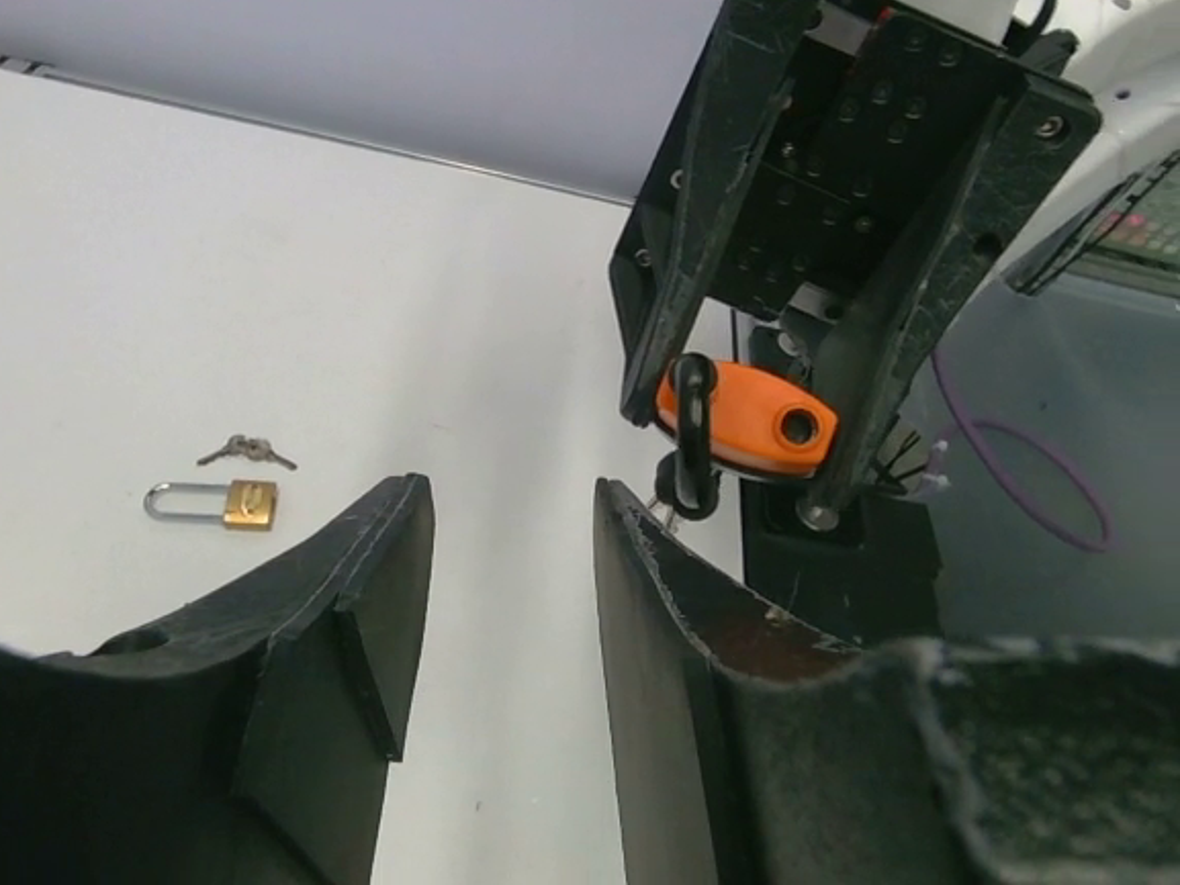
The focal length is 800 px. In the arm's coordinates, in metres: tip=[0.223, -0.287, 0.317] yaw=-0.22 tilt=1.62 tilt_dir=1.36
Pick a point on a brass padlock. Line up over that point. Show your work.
Brass padlock: pixel (250, 501)
Where the gripper would land: (414, 867)
Gap right in the image ≈ -0.118 m
Gap up in the image ≈ 0.182 m
Image right, in the arm's axes = (cos(yaw), sin(yaw)) = (cos(-0.22), sin(-0.22)) = (0.976, -0.218)
Image up, in the arm's axes = (-sin(yaw), cos(yaw)) = (0.218, 0.976)
Move = gap right · image right + gap up · image up = -0.118 · (0.976, -0.218) + 0.182 · (0.218, 0.976) = (-0.075, 0.203) m
Target = tip + move = (0.223, -0.287) + (-0.075, 0.203) = (0.148, -0.084) m
Length of the move = √((-0.075)² + 0.203²) = 0.216 m
Lined up to begin with (within 0.02 m)? 0.216 ≥ 0.02, so no
